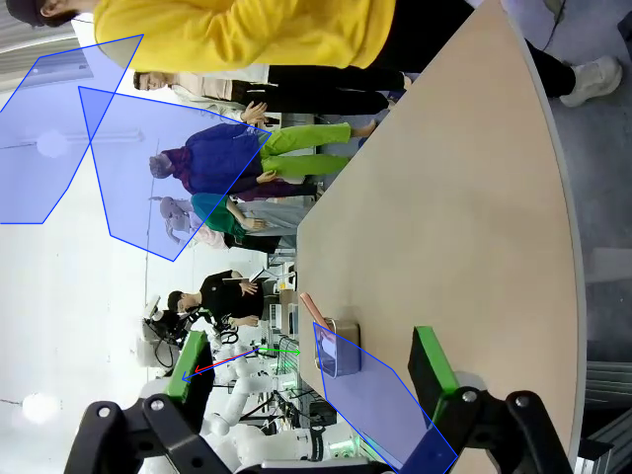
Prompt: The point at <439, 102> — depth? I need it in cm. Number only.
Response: 44.5

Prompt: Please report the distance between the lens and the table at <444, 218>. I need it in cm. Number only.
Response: 44.2

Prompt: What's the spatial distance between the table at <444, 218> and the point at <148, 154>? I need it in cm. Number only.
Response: 539.5

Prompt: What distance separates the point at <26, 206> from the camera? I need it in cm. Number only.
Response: 401.6

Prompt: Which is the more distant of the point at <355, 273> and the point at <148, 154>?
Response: point at <148, 154>

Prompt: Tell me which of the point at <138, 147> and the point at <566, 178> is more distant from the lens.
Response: point at <138, 147>

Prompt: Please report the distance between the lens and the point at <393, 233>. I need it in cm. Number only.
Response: 58.6

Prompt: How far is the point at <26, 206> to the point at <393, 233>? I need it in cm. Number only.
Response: 560.8

